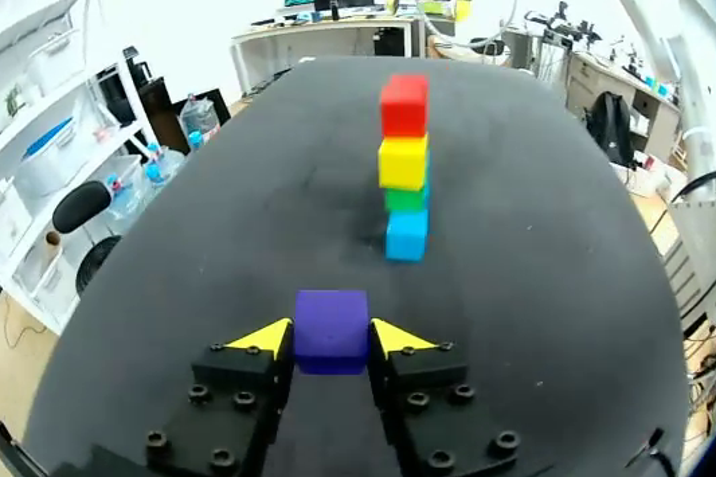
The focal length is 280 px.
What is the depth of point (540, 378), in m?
0.135
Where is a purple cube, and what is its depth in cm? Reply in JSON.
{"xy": [331, 323], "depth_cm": 10.4}
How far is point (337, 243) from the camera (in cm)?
25.2
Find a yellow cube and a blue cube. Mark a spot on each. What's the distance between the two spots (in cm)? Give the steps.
Yellow cube: at (402, 155), depth ~ 18.4 cm
Blue cube: at (407, 226), depth ~ 21.3 cm
Gap in the image plane ~ 5.0 cm
Depth gap = 21.3 - 18.4 = 2.9 cm
Distance = sqrt(gap in the image plane**2 + depth gap**2) = sqrt(5.0**2 + 2.9**2) = 5.8 cm
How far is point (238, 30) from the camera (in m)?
2.411
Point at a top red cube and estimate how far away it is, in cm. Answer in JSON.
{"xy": [405, 94], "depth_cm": 18.5}
